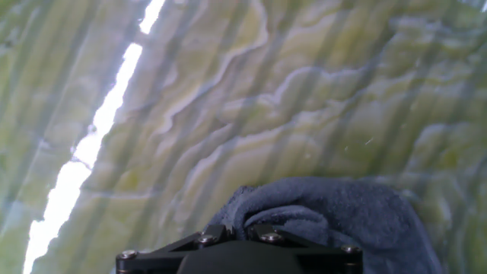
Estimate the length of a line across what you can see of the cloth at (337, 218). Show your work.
Physical span ≈ 15.9 cm
Endpoints: (236, 191), (430, 243)
Apparent span = √((430 - 236)² + (243 - 191)²) = 201 px
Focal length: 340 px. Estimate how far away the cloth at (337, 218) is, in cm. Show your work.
Depth = focal length · physical span / apparent span = 340 · 15.9 / 201 = 26.9 cm
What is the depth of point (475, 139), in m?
0.285
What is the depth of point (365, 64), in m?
0.289
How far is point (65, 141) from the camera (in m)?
0.309
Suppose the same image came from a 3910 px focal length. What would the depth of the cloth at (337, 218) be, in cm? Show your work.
Depth = focal length · physical span / apparent span = 3910 · 15.9 / 201 = 309.3 cm
